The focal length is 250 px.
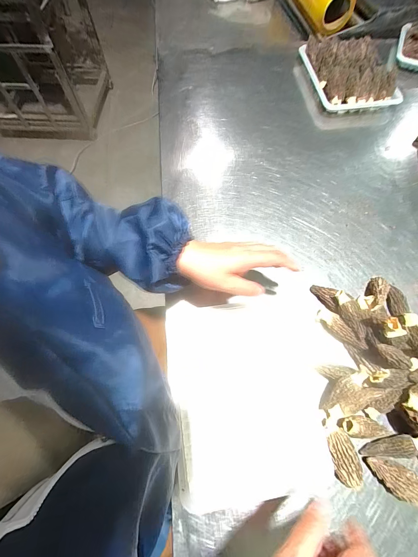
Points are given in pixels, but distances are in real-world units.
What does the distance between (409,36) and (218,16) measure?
28.55 inches

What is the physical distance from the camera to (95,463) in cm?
16.6

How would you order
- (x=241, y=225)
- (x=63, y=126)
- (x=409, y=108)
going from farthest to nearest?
(x=63, y=126), (x=409, y=108), (x=241, y=225)

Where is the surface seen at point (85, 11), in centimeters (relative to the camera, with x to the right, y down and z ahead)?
(-85.8, -185.5, 173.7)

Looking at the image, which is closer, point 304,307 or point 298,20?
point 304,307

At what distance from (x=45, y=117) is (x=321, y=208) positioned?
6.042ft

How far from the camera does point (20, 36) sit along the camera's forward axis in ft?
4.346

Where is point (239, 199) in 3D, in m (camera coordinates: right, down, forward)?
(0.066, -0.170, 0.534)

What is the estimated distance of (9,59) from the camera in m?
1.260

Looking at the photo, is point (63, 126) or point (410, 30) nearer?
point (410, 30)

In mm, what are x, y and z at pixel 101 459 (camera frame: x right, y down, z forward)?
(-73, 123, 170)

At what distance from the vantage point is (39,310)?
0.174 m

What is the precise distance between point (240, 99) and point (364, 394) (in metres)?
0.729

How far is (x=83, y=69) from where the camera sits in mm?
1794

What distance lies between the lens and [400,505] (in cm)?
33.9

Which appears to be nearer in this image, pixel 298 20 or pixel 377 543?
pixel 377 543

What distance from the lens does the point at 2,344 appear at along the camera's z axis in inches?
5.54

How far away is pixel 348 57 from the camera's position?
65.5cm

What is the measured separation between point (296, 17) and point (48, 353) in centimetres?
131.8

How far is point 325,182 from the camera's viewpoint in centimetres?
56.7

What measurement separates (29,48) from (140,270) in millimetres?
1582

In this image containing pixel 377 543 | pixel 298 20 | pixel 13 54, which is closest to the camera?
pixel 377 543

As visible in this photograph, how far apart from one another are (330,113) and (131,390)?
30.85 inches
